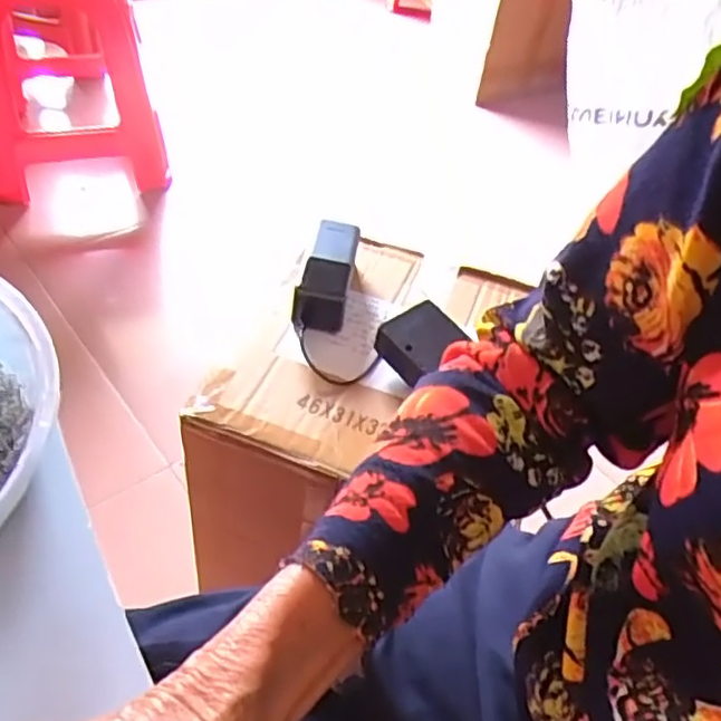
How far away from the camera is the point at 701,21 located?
1.053m

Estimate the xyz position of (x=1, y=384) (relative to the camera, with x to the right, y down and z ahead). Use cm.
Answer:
(-15.5, 1.0, 29.6)

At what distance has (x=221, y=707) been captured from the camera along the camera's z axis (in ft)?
0.640

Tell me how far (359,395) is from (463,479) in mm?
374

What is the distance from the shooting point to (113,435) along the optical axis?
4.441 feet

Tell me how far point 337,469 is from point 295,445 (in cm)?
4.4

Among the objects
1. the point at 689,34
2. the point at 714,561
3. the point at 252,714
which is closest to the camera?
the point at 252,714

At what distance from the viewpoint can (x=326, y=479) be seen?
1.988 ft

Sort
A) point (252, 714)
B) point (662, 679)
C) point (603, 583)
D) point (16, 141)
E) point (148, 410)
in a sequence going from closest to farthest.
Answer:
point (252, 714), point (662, 679), point (603, 583), point (16, 141), point (148, 410)

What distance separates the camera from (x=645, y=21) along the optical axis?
1114mm

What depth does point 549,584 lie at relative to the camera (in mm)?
385

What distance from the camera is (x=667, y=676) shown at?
276mm

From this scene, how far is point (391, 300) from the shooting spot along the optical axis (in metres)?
0.760

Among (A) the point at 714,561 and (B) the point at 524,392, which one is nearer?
(A) the point at 714,561

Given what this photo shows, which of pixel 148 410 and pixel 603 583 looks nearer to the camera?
pixel 603 583

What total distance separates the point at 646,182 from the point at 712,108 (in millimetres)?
34

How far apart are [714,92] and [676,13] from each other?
1007mm

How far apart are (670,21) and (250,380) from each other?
0.923 metres

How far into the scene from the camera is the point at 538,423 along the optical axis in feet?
1.030

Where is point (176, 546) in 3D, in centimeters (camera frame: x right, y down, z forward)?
(-30.0, 30.3, 111.9)

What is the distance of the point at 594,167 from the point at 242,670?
122.4cm

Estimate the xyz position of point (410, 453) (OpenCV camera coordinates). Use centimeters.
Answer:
(2.1, 3.9, 28.5)

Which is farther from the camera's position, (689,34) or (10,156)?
(10,156)
